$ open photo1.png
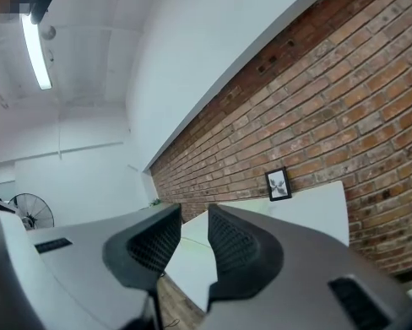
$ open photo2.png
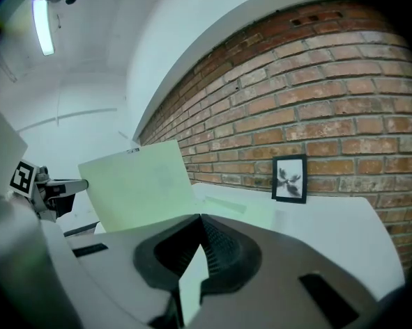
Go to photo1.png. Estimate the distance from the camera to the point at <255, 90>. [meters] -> 0.58 meters
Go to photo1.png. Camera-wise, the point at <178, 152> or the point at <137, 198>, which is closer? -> The point at <178, 152>
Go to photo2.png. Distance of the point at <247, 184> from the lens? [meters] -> 0.45 meters
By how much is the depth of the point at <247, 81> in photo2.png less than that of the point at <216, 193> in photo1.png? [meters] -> 0.69 meters
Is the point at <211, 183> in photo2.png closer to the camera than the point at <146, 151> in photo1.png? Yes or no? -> Yes
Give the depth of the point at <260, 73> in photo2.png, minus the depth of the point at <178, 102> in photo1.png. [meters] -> -0.57 meters
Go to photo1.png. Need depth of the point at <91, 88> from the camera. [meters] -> 1.60 meters
